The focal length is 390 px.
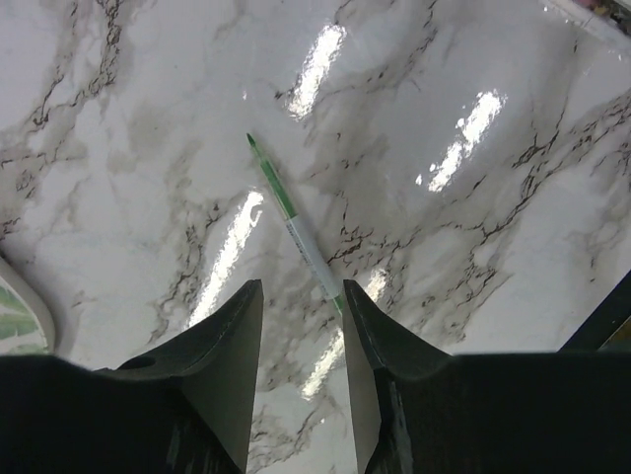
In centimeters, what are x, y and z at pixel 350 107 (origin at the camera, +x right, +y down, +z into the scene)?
(1.5, -6.3, 18.4)

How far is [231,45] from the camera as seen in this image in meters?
0.180

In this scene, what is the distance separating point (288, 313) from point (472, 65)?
0.513 ft

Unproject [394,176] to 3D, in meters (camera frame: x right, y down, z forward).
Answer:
(0.038, -0.031, 0.193)

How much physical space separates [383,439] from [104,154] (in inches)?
7.88

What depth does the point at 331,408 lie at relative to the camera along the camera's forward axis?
239mm

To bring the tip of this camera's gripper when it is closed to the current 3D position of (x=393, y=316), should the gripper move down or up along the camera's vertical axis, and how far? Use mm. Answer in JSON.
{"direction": "down", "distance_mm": 23}

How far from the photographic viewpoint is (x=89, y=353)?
24.0cm

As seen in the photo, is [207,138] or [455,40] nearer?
[455,40]

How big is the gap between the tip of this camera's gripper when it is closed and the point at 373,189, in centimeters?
7.3

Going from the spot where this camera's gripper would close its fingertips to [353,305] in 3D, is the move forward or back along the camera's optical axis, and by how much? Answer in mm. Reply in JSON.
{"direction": "back", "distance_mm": 35}

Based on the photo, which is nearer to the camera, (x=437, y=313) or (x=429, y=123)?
(x=429, y=123)

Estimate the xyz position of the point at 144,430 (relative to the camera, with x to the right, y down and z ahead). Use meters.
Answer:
(-0.025, 0.027, 0.055)

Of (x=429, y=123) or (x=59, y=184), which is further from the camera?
(x=59, y=184)

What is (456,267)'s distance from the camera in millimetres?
204

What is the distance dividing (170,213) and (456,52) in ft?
0.534

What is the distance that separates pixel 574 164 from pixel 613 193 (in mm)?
25

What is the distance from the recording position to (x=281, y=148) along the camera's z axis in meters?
0.193

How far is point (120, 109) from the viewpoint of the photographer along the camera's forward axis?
0.193 m

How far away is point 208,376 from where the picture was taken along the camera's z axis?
0.075 metres

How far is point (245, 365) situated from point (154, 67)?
6.02 inches

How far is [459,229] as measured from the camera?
19.8 cm

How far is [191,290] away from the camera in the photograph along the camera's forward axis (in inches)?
8.71

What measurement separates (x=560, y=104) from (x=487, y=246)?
0.074 metres

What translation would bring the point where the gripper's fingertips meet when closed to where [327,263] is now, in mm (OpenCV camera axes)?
(11, -7, 60)
